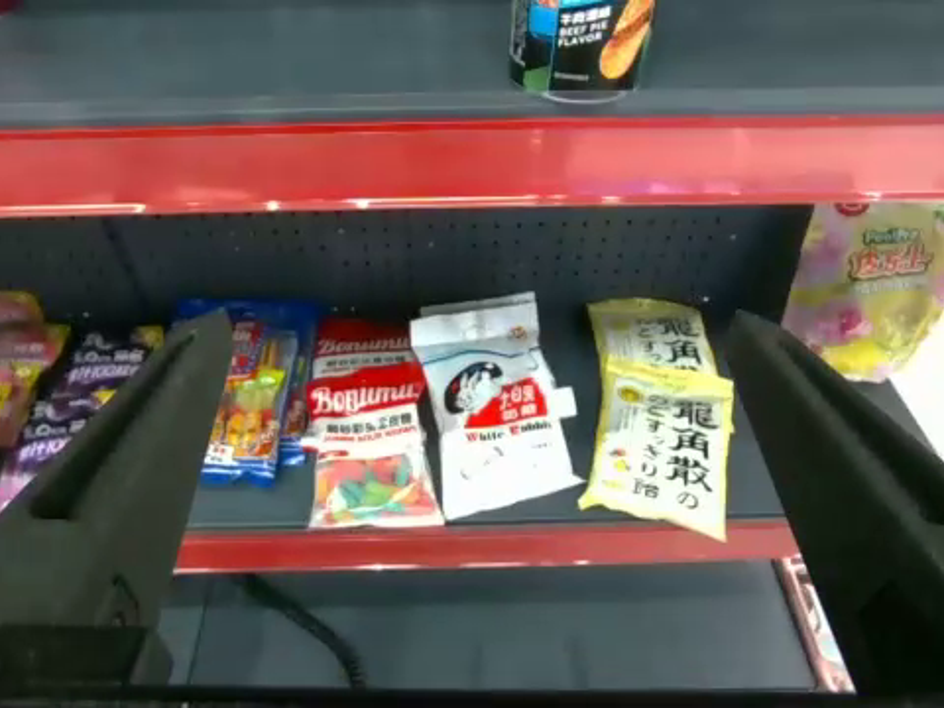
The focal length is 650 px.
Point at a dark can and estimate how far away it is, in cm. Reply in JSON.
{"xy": [581, 46], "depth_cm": 28.4}
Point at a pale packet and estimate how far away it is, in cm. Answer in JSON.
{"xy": [882, 276], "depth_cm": 66.2}
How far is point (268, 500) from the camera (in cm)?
63.1
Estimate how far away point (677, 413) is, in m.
0.666
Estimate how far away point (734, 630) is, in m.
0.924
